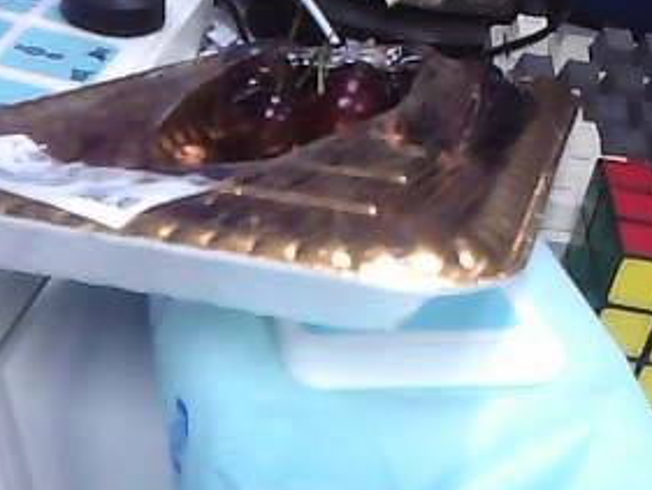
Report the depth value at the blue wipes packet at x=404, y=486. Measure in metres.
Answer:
The depth of the blue wipes packet at x=404, y=486 is 0.227 metres.
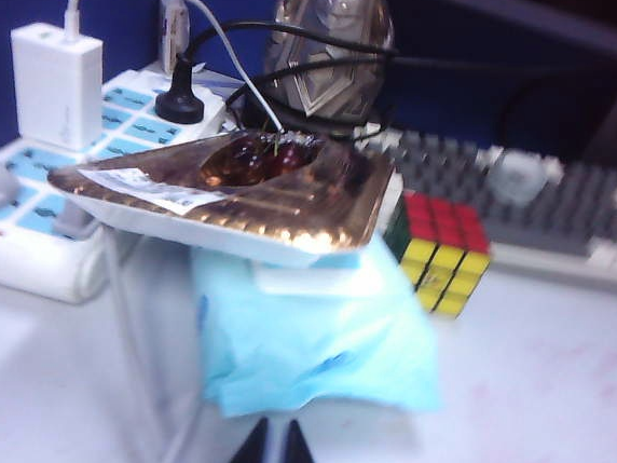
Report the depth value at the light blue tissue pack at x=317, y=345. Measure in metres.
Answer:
The depth of the light blue tissue pack at x=317, y=345 is 0.231 metres.
